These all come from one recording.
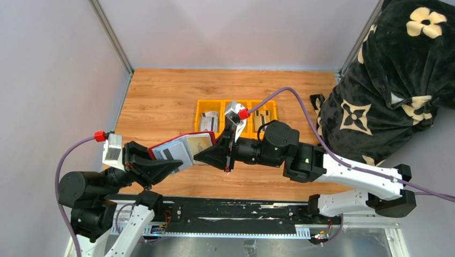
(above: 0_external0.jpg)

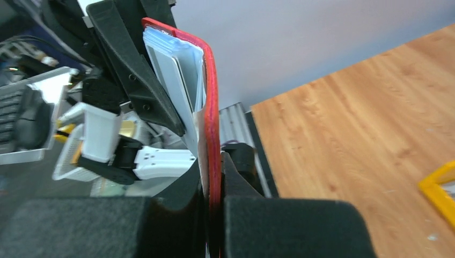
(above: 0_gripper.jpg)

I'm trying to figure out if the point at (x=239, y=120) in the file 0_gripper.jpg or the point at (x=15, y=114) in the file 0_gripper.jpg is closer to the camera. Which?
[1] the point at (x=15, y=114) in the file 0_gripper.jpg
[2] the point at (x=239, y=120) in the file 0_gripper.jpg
1
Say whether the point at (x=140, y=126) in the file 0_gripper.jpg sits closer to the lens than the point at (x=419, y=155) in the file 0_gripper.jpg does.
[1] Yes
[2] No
2
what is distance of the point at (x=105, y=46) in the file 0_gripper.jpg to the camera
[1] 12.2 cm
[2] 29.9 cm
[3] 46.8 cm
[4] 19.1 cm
4
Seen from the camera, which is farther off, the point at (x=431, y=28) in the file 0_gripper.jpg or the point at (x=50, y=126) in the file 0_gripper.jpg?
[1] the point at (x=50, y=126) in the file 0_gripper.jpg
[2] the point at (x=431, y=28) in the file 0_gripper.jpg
2
